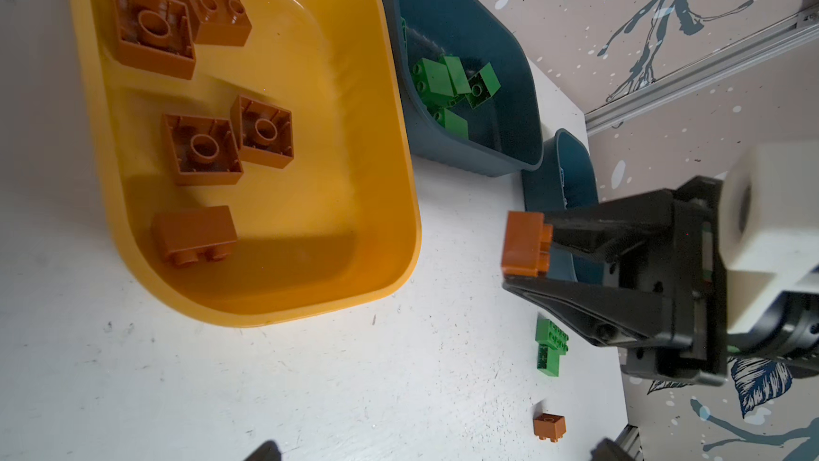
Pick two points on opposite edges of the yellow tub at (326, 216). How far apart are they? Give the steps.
True size ≈ 16.9 cm
Edge pixels: (98, 170), (403, 120)
Size in the image = √((403 − 98)² + (170 − 120)²) = 309 px
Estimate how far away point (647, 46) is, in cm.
63.1
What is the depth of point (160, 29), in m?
0.17
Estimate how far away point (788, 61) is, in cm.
59.7
